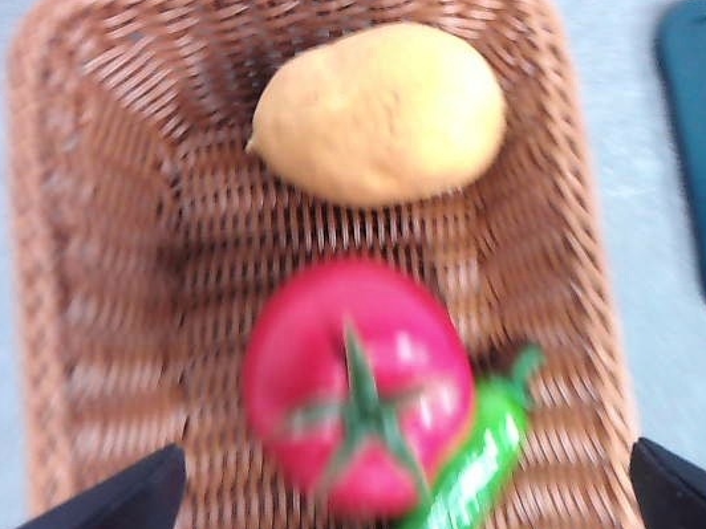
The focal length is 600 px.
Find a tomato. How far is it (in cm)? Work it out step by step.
Pixel: (357, 385)
Edge pixels: (257, 319), (453, 449)
Size in pixels = √((453 - 257)² + (449 - 319)²) = 235 px
Real size ≈ 7.6 cm
Depth = focal length · real size / size in pixels = 600 · 7.6 / 235 = 19.4 cm
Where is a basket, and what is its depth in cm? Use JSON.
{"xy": [157, 234], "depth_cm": 24.4}
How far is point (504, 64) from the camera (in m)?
0.239
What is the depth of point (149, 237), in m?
0.239
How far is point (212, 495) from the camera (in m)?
0.243
